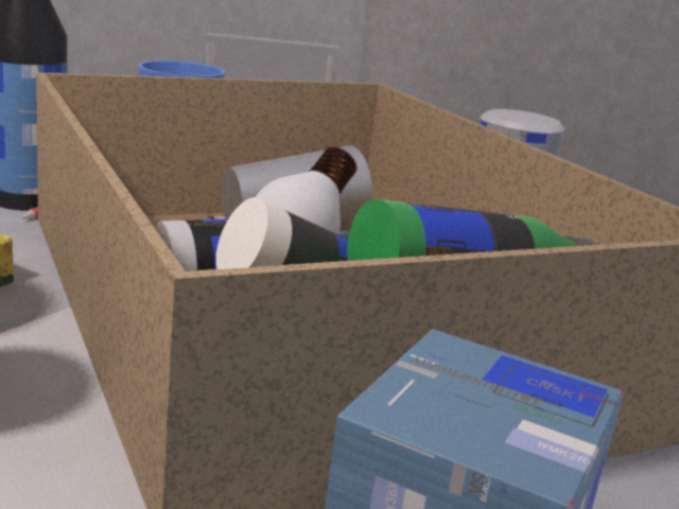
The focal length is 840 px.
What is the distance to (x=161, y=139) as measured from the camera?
2.246 feet

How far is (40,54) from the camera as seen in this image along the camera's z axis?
65.3 cm

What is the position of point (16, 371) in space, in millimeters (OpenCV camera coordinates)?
(-177, 64, 452)

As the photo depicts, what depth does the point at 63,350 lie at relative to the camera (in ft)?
1.575

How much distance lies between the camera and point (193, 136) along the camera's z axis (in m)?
0.696

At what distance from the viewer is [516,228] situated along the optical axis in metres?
0.438

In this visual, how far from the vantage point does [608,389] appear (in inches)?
10.55

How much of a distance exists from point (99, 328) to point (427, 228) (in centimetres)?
18.2

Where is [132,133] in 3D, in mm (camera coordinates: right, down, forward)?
(-168, -99, 672)

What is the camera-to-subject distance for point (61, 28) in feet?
2.194

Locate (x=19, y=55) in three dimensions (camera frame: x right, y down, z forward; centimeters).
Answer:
(-25.1, -15.6, 64.6)

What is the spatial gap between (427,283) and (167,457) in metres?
0.126

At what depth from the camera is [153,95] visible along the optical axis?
0.668 m

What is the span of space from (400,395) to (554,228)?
0.336 metres

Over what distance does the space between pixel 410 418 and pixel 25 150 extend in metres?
0.533

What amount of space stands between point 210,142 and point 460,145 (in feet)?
0.691

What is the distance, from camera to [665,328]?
1.399ft
